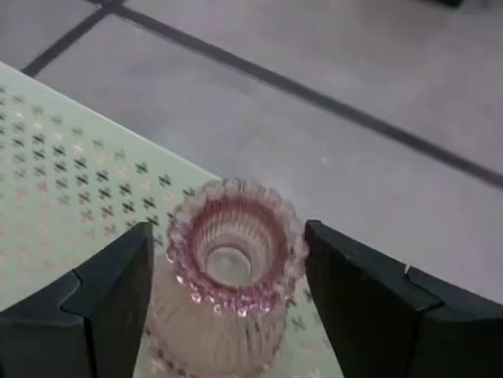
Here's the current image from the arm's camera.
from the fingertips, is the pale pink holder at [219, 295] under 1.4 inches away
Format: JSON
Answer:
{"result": true}
